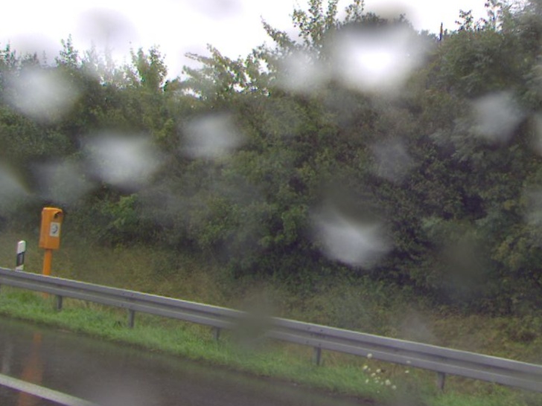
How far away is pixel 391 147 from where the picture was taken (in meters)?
15.0

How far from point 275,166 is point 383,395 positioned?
22.7 feet

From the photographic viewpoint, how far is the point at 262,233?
15.6m

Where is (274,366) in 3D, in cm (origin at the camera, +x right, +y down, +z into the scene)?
(5, 223, 1032)

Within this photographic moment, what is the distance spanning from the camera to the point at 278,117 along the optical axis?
17.1 metres

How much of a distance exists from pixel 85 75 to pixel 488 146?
11757 mm

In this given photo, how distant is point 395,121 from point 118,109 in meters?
8.59

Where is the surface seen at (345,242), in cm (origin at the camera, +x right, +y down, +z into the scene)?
(157, 80, 1542)

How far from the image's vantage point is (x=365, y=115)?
15.6m

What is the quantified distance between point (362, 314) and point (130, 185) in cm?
901

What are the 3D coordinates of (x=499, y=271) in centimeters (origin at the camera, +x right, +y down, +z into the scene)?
(422, 119, 1306)

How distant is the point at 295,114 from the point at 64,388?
10.3 metres

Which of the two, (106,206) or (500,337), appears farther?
(106,206)

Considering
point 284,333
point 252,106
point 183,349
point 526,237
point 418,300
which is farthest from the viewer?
point 252,106

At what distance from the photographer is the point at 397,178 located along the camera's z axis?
1473 centimetres

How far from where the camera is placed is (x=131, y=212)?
1900 centimetres

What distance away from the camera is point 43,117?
23.6m

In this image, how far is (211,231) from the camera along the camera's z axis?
53.4ft

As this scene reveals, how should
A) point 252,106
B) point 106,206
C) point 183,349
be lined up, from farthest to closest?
point 106,206 → point 252,106 → point 183,349

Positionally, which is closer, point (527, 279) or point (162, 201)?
point (527, 279)

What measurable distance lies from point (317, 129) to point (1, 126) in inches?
394

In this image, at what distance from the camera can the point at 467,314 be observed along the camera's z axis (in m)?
13.3

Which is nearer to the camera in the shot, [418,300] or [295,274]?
[418,300]
